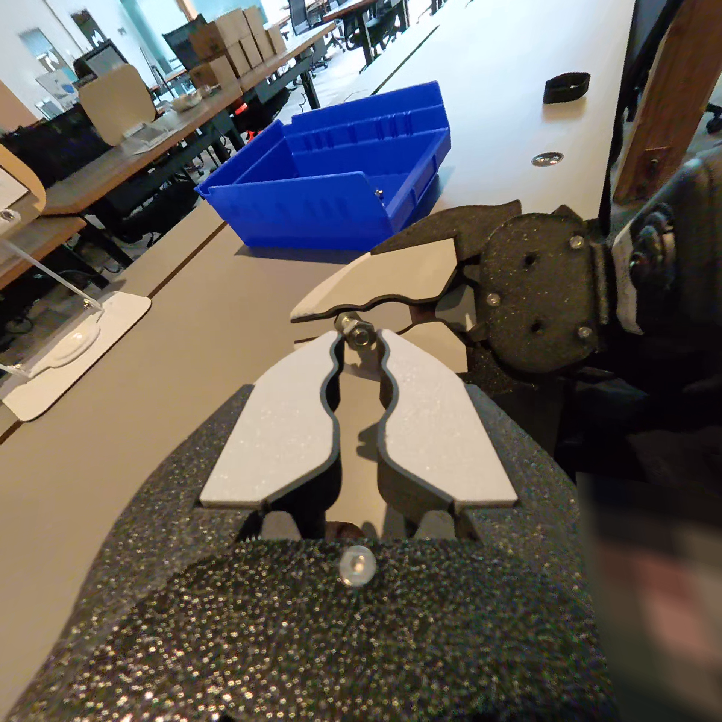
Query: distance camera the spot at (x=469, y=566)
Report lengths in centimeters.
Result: approx. 5.0cm
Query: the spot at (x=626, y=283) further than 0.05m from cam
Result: yes
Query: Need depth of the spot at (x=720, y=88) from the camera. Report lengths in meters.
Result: approx. 1.638m
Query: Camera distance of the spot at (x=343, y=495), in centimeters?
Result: approx. 22.3cm
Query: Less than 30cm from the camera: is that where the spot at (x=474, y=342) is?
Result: yes
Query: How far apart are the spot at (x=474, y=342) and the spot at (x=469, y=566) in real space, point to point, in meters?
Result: approx. 0.116m
